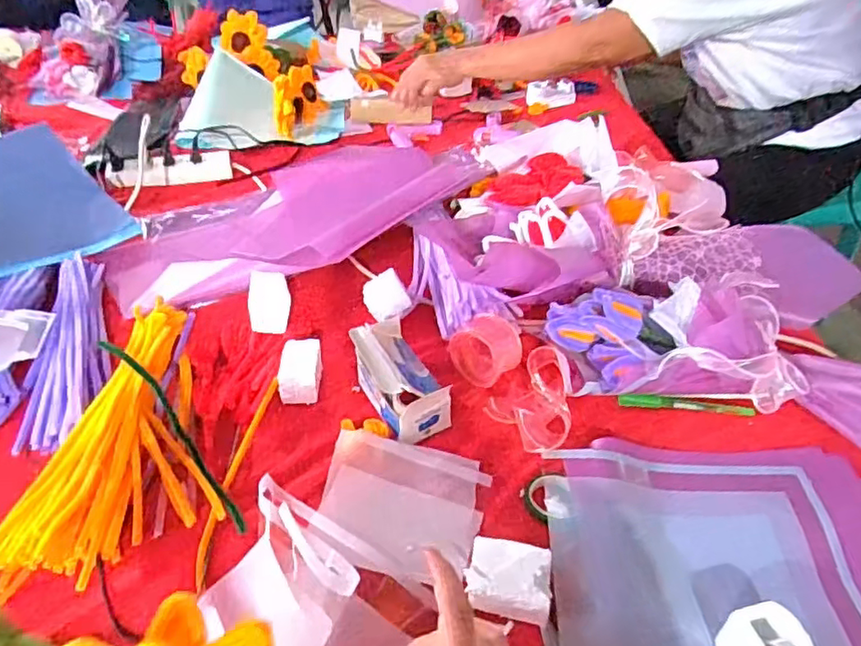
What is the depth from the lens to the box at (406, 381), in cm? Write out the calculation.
Edge pixels: (358, 326), (439, 433)
Actual size across the line of sight ≈ 14.1 cm
Apparent size = √((439 - 358)² + (433 - 326)²) = 134 px
Focal length ≈ 600 px
Distance = focal length × actual size / apparent size = 600 × 14.1 / 134 = 63.1 cm
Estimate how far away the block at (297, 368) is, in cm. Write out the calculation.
Edge pixels: (299, 339), (299, 404)
Actual size across the line of sight ≈ 7.2 cm
Apparent size = 404 - 339 = 65 px
Distance = focal length × actual size / apparent size = 600 × 7.2 / 65 = 66.5 cm
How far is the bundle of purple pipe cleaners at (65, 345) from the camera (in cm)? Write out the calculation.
Edge pixels: (101, 264), (41, 454)
Actual size across the line of sight ≈ 23.0 cm
Apparent size = √((101 - 41)² + (454 - 264)²) = 199 px
Distance = focal length × actual size / apparent size = 600 × 23.0 / 199 = 69.3 cm
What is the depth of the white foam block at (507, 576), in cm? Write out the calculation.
Edge pixels: (507, 540), (508, 619)
Actual size across the line of sight ≈ 6.5 cm
Apparent size = √((508 - 507)² + (619 - 540)²) = 79 px
Distance = focal length × actual size / apparent size = 600 × 6.5 / 79 = 49.4 cm
